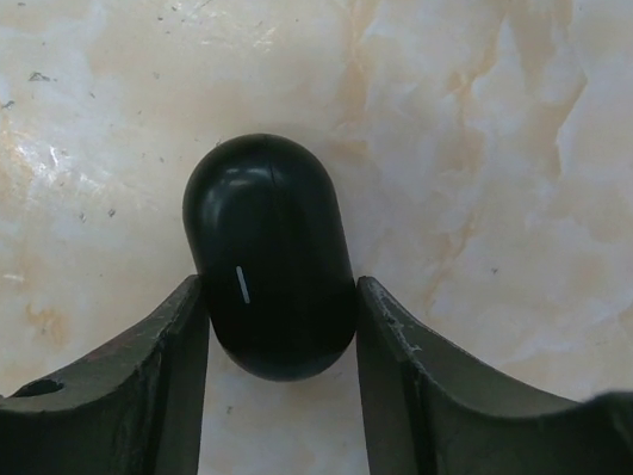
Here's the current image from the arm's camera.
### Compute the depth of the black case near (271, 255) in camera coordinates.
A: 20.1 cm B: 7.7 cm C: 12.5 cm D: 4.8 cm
C

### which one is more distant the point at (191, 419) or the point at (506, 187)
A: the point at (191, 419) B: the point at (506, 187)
B

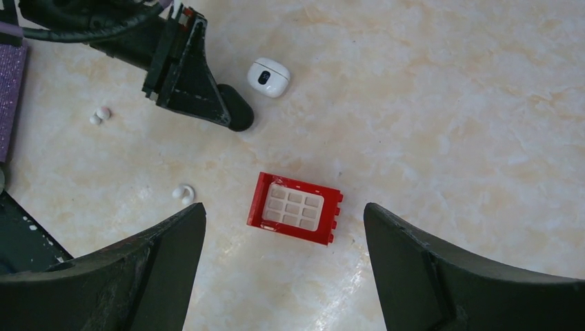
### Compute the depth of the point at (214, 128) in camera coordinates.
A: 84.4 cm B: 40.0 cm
B

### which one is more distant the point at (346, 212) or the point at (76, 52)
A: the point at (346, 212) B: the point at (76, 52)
B

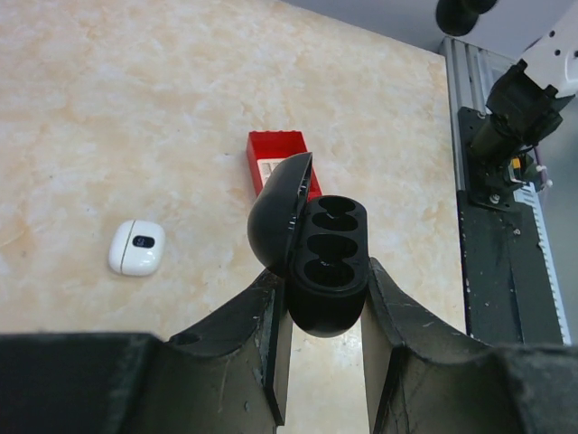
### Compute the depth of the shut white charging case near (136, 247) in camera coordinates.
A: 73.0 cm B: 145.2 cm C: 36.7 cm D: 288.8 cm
C

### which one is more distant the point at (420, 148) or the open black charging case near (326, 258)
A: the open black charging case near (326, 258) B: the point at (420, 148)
B

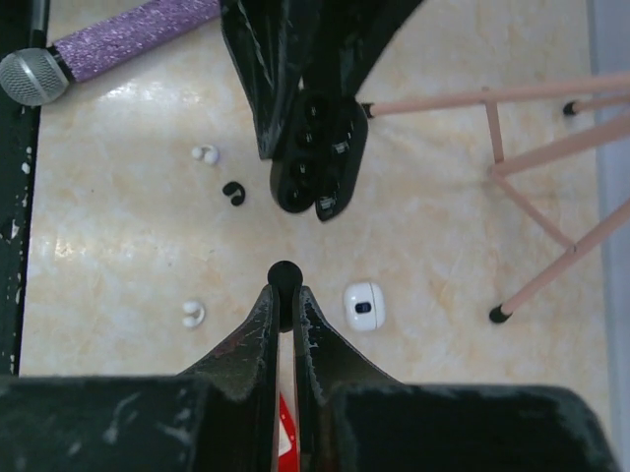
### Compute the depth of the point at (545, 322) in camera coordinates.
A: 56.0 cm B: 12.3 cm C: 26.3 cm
A

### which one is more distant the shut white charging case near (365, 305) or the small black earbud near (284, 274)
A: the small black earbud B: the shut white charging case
B

